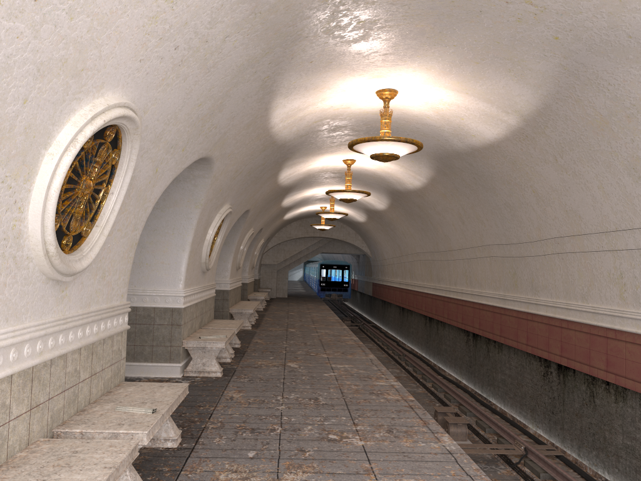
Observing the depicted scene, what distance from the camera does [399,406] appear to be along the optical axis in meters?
6.56

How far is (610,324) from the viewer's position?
277 inches

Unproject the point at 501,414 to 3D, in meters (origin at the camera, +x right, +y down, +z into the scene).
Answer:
(3.31, 3.18, 10.16)

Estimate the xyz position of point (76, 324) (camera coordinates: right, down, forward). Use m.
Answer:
(-1.71, 0.59, 3.89)

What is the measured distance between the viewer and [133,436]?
11.9ft

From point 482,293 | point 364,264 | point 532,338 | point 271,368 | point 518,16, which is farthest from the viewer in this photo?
point 364,264

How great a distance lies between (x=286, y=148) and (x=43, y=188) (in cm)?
668

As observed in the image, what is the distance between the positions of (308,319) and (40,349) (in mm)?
13865

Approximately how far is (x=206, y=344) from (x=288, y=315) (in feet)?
33.6

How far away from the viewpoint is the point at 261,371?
27.7 ft

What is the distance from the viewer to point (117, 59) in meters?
3.19

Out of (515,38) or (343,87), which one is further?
(343,87)

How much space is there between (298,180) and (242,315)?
367cm

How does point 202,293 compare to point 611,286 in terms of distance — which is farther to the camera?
point 202,293

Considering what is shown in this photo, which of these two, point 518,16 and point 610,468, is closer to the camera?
point 518,16

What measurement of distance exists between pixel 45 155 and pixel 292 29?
260cm

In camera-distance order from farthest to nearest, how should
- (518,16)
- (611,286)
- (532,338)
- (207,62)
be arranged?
(532,338) → (611,286) → (518,16) → (207,62)

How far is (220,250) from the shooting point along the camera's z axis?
11091 mm

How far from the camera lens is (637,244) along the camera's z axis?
250 inches

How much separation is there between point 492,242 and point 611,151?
15.9 ft

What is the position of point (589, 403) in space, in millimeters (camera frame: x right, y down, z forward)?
(3707, 2243, 7637)

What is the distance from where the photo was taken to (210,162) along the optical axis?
22.2ft

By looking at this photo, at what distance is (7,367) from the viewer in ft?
9.82
